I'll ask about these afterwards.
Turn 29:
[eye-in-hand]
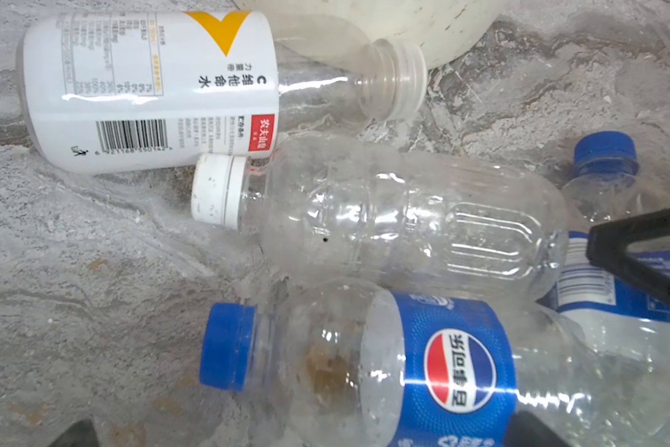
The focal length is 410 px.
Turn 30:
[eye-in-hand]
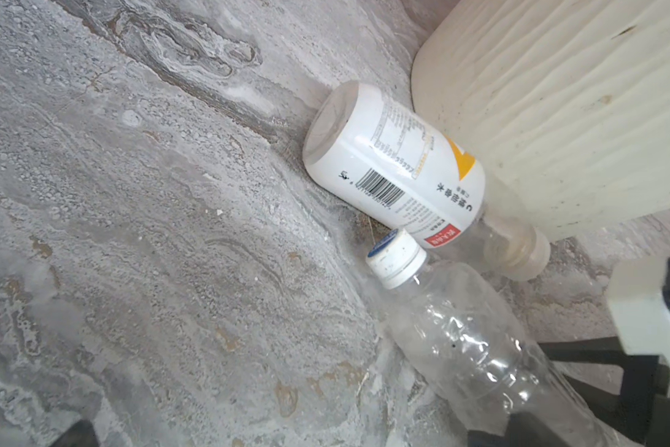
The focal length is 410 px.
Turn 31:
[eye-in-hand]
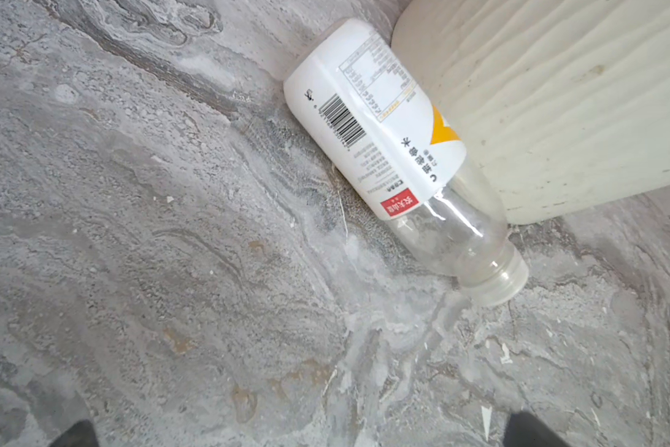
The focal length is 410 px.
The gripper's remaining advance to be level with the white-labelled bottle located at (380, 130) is 5.7 inches.
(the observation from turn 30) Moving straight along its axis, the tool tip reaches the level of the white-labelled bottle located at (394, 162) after 6.2 inches.
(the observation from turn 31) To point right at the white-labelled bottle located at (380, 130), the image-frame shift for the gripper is up.
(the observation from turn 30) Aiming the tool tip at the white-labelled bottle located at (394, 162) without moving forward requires 2.2 inches to the right and 0.1 inches up.
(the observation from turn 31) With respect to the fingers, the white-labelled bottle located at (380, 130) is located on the right.
